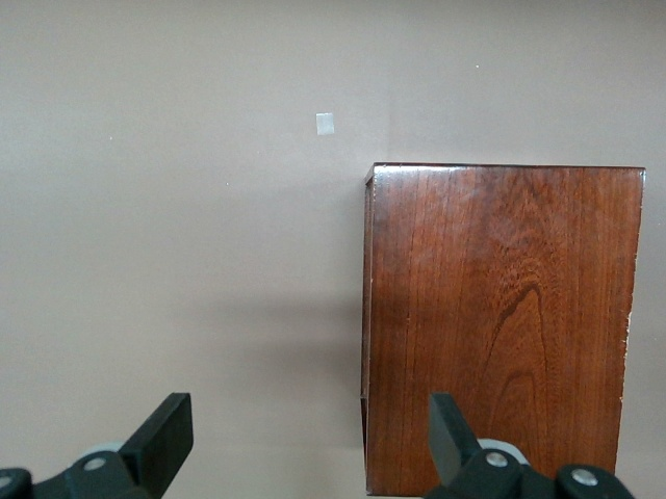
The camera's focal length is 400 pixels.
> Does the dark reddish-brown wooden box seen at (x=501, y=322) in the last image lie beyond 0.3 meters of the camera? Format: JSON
{"answer": true}
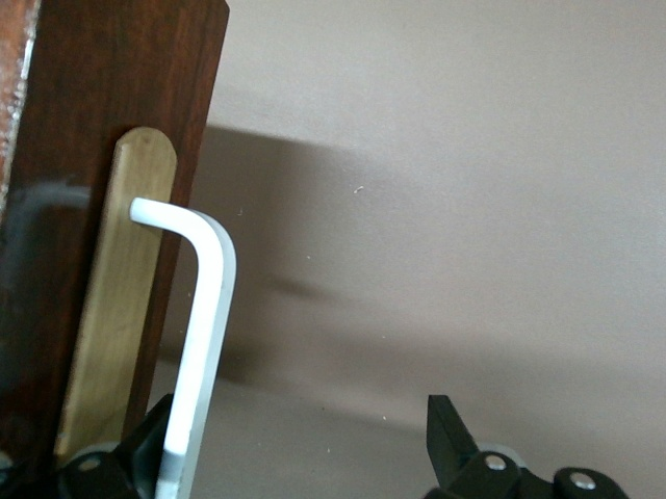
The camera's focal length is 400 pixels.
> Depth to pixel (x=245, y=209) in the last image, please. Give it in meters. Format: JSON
{"answer_m": 0.274}
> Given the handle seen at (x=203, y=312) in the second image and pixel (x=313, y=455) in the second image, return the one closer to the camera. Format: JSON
{"answer": "handle seen at (x=203, y=312) in the second image"}
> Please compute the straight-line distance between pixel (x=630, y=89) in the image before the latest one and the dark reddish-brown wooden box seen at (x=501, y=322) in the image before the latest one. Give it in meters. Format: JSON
{"answer_m": 0.431}
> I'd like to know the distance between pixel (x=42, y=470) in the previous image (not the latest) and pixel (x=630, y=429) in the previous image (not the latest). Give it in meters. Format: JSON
{"answer_m": 0.932}
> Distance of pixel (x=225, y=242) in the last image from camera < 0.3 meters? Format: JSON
{"answer": true}
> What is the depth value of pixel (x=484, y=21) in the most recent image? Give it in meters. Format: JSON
{"answer_m": 0.255}
